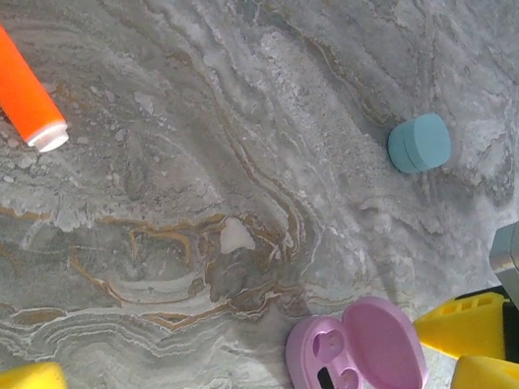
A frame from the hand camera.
Input: i want the closed cyan case located at 420,143 where the pink charging case located at 354,359 is. how far left/right, up/down and forward/back in camera terms? Measure in millimetres.
Output: left 65 mm, down 136 mm and back 65 mm
Input: Is the closed cyan case located at 420,143 skinnier than 60 mm? Reply YES or NO.
Output: YES
Input: hey, quick one: if someone slid the orange pen-like stick located at 5,68 over to the closed cyan case located at 420,143, would it be getting closer to the camera or farther from it?
Output: farther
Input: To bring the pink charging case located at 354,359 over to the orange pen-like stick located at 5,68, does the robot need to move it down or up in the image?
Output: up
Input: Horizontal direction for moving the closed cyan case located at 420,143 to the orange pen-like stick located at 5,68? (left/right)
Output: left
